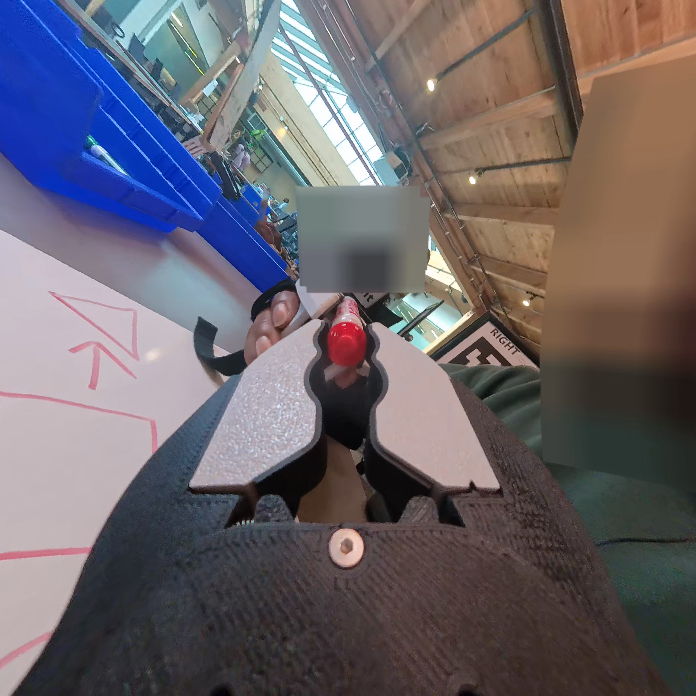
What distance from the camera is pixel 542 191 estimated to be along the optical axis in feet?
11.418

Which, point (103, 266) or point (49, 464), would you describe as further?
point (103, 266)

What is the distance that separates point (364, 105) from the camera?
4379mm

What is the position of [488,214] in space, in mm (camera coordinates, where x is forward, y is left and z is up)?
(4290, -2069, 1963)

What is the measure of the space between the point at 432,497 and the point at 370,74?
5762 millimetres

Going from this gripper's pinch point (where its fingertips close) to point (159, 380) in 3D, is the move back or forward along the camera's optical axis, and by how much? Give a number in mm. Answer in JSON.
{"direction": "forward", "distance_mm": 65}

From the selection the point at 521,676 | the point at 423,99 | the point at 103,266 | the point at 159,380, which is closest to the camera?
the point at 521,676

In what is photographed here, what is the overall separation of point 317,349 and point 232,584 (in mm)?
72

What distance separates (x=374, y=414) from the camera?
81 mm

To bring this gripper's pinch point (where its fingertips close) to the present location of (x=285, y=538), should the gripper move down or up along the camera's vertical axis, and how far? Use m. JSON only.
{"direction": "down", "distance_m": 0.042}

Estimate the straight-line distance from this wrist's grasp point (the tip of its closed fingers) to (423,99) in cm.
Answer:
516.9

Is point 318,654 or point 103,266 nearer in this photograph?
point 318,654

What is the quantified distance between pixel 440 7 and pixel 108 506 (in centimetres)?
451.2

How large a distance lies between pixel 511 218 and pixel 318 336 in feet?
15.316

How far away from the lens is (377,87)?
4268 mm

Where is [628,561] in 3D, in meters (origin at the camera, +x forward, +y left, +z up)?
(0.211, -0.202, -0.154)

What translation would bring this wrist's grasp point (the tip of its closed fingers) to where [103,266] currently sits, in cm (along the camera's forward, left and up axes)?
(10.7, 21.0, 6.2)

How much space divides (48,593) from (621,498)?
35.7cm

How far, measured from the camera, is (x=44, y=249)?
209 millimetres

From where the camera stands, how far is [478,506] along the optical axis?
0.060 meters

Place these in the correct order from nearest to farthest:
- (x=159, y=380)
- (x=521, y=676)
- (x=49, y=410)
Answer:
(x=521, y=676) → (x=49, y=410) → (x=159, y=380)

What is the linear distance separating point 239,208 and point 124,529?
4.825ft

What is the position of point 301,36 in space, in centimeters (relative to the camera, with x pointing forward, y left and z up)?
(475.7, 75.9, 507.0)

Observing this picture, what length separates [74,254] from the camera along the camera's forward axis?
0.231m

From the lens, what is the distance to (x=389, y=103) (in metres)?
4.349

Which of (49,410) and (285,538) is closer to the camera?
(285,538)

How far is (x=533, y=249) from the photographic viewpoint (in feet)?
14.079
